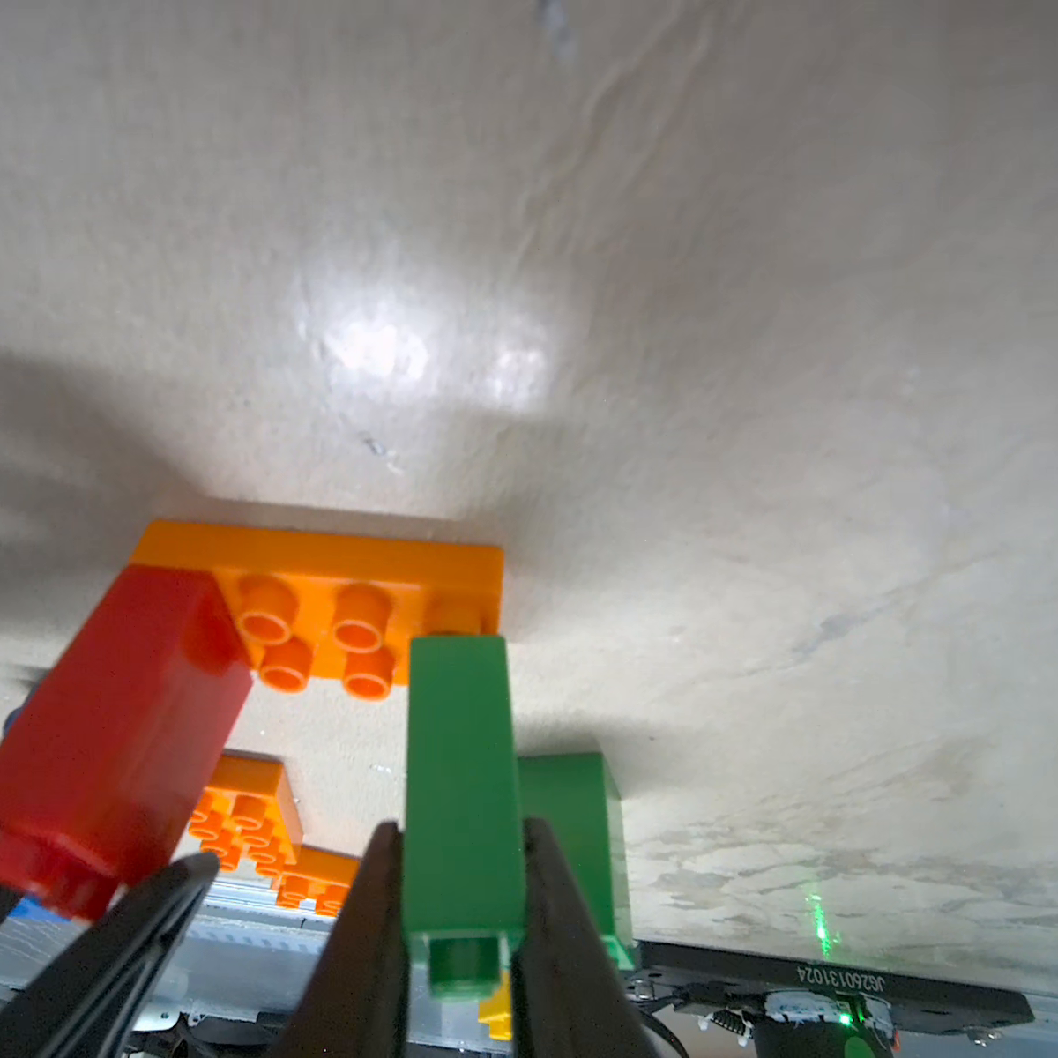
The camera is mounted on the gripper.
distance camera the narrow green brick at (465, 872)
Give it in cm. about 7.4 centimeters
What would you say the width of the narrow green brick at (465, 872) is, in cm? about 1.5 centimeters
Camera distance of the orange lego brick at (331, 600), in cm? about 10.3 centimeters
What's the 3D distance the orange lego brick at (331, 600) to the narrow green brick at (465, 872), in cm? about 4.6 centimeters
